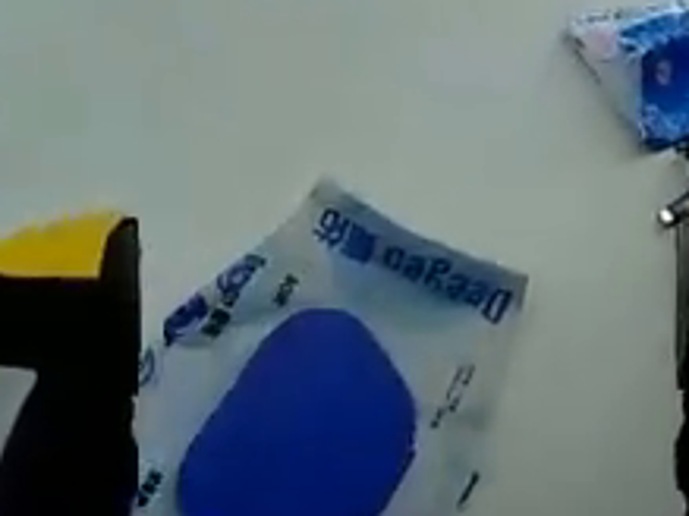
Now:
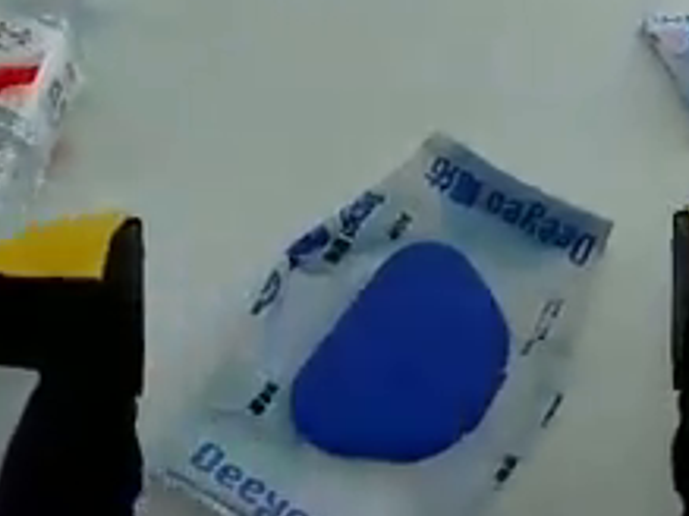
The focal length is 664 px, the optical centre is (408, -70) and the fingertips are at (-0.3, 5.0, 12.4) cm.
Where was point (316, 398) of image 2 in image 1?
[204, 486]
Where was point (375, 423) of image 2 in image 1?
[271, 511]
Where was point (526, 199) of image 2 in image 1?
[428, 255]
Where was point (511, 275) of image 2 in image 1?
[415, 339]
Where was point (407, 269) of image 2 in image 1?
[296, 339]
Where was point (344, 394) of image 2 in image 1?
[234, 482]
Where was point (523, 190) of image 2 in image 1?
[424, 245]
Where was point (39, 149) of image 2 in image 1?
out of view
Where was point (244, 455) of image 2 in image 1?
out of view
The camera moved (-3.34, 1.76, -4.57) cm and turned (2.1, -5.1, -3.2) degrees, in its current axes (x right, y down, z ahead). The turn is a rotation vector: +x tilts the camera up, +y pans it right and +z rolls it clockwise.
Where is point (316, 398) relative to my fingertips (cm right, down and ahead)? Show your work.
Match in image 1: (204, 486)
Lens distortion: too large to triangulate
Depth ≈ 20.7 cm
Right of the camera ≈ -3.6 cm
Down from the camera ≈ 18.0 cm
Offset = (right, down, depth) - fingertips = (-3.6, 18.0, 20.7) - (-0.3, 5.0, 12.4) = (-3.3, 13.0, 8.3) cm
Would closing now pinch that exact spot? no
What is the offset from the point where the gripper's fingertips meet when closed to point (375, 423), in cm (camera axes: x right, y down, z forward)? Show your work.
Match in image 1: (271, 511)
Lens distortion: too large to triangulate
Depth ≈ 20.3 cm
Right of the camera ≈ -1.3 cm
Down from the camera ≈ 18.9 cm
Offset = (right, down, depth) - fingertips = (-1.3, 18.9, 20.3) - (-0.3, 5.0, 12.4) = (-1.0, 13.9, 7.9) cm
Would closing now pinch that exact spot? no
